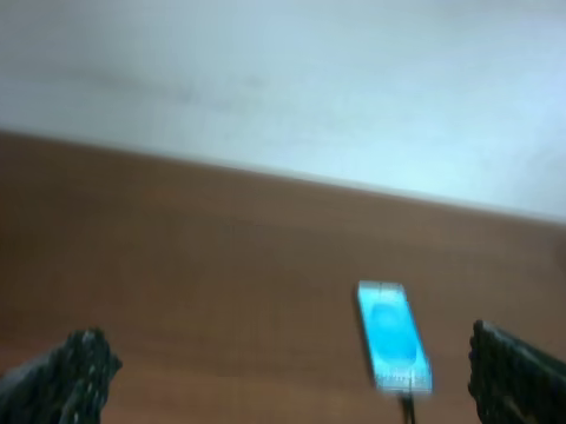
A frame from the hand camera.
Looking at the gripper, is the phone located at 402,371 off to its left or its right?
right
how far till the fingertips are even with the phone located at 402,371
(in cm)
24
